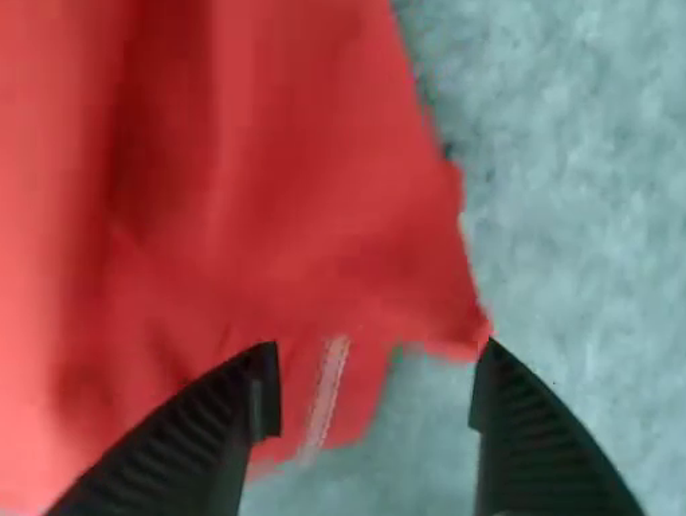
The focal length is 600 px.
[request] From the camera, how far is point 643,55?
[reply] about 13.9 centimetres
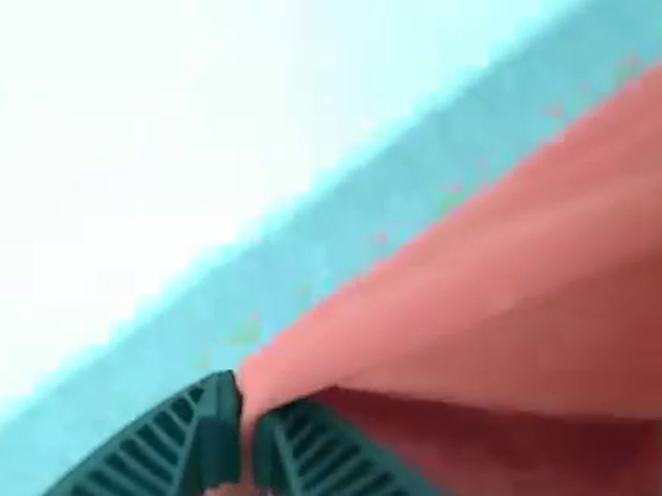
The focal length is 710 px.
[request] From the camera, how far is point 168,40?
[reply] about 44.1 centimetres
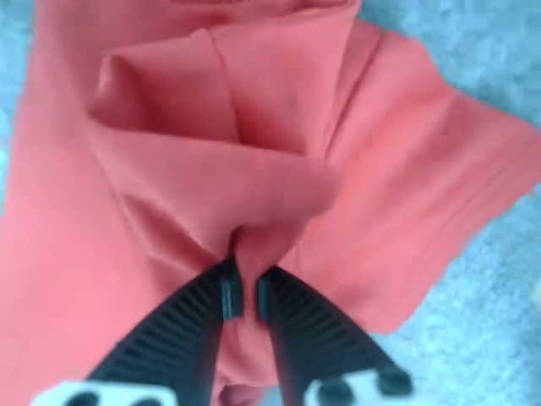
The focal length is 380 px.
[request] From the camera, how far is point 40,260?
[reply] about 16.0 centimetres
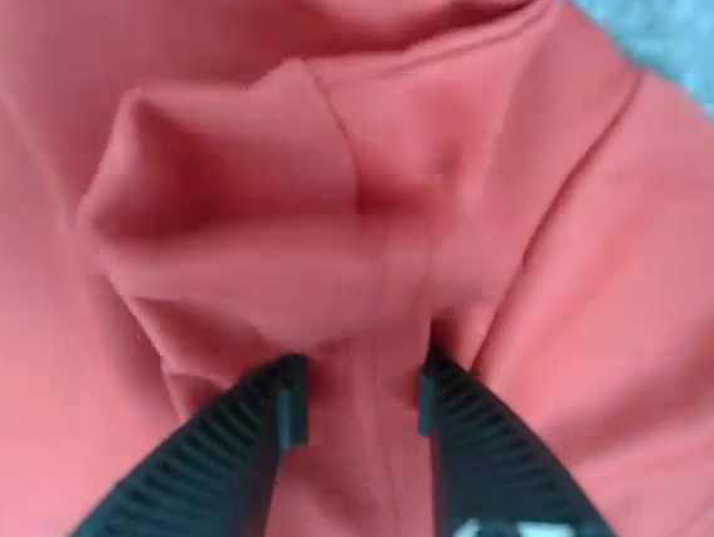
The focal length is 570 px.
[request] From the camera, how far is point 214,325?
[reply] about 11.7 centimetres
